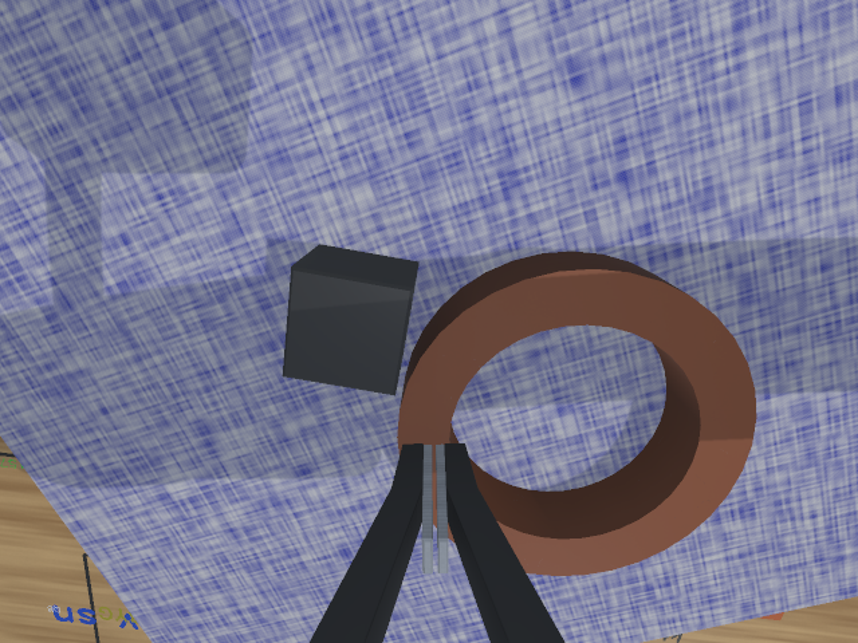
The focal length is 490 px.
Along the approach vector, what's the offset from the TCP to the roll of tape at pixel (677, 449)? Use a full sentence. The fingertips would come level with the roll of tape after a forward move of 1.6 cm.
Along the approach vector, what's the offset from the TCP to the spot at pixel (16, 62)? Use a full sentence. The fingertips would come level with the spot at pixel (16, 62) after a forward move of 4.3 cm.
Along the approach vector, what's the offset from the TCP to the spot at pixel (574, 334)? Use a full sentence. The fingertips would come level with the spot at pixel (574, 334) after a forward move of 3.4 cm.
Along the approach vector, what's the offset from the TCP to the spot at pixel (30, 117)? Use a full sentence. The fingertips would come level with the spot at pixel (30, 117) after a forward move of 4.2 cm.
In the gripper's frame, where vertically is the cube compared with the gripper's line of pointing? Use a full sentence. On the wrist cam picture, the cube is away from where the fingers aim, vertically, by 4.3 cm up.
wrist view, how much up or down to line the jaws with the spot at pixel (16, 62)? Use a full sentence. Looking through the wrist camera, the vertical separation between the gripper's forward line and the spot at pixel (16, 62) is 10.6 cm up.
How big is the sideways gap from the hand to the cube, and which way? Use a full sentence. The lateral offset of the cube from the gripper fingertips is 2.3 cm to the left.
